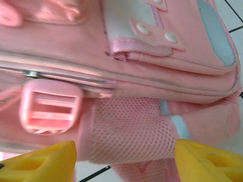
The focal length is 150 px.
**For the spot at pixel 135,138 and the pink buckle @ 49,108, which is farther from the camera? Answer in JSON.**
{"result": "spot at pixel 135,138"}

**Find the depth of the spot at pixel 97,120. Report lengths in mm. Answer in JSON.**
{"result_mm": 118}

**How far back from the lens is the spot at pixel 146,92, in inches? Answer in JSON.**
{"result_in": 5}

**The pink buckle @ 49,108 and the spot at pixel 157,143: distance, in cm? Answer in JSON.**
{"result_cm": 9}

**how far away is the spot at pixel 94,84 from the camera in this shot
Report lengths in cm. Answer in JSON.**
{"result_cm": 10}

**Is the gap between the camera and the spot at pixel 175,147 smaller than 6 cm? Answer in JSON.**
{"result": false}

